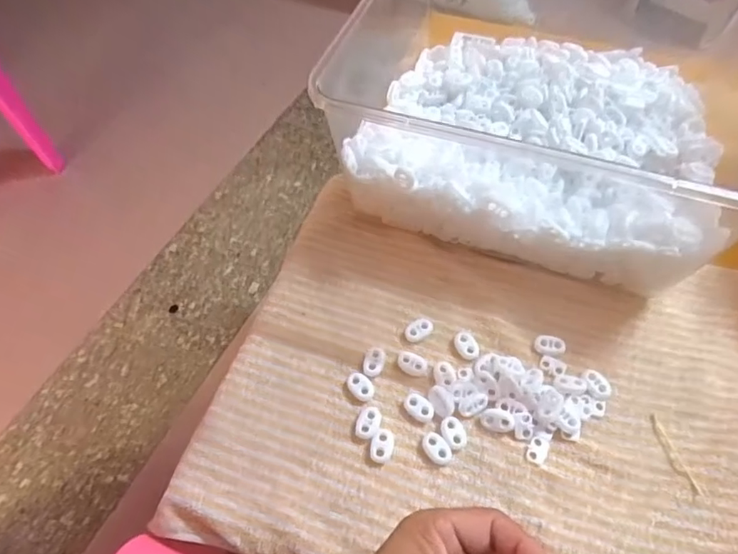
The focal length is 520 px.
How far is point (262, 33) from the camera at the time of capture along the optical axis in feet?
5.54

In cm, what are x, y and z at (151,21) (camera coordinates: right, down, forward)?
(-63.8, -74.8, 151.9)

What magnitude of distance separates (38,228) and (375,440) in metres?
1.30

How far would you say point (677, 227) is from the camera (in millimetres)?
344

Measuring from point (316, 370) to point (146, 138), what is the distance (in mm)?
1384

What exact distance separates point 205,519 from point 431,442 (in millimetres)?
154

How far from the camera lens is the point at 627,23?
58.66 inches

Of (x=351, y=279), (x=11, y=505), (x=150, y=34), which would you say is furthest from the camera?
(x=150, y=34)

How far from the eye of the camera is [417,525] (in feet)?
0.91

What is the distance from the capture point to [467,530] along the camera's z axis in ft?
0.90

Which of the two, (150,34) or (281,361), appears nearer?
(281,361)

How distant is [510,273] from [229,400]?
0.24m

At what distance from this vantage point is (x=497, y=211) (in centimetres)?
37.5

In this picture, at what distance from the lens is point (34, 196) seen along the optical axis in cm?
130.3

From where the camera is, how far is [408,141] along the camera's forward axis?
41.1cm

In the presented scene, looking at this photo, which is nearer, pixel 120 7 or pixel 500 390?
pixel 500 390

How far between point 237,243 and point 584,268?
2.683ft

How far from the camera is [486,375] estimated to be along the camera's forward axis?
1.220 feet

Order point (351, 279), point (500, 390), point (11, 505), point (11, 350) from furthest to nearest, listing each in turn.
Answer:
point (11, 350)
point (11, 505)
point (351, 279)
point (500, 390)

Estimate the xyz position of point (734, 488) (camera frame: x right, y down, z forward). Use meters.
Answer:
(0.237, 0.137, 0.336)

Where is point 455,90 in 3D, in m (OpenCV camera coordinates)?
(0.081, -0.174, 0.482)

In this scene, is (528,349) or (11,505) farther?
(11,505)

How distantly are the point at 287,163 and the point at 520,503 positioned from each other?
101.2cm
